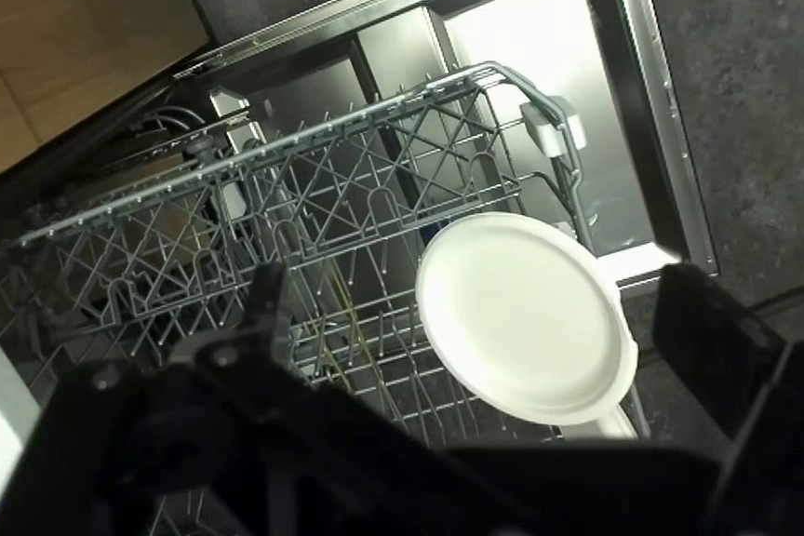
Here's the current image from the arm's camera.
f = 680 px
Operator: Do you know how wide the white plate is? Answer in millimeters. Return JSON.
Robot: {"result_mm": 178}
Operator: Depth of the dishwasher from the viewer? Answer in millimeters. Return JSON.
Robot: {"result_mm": 500}
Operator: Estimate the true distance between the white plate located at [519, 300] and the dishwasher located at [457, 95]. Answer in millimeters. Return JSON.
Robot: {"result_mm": 169}
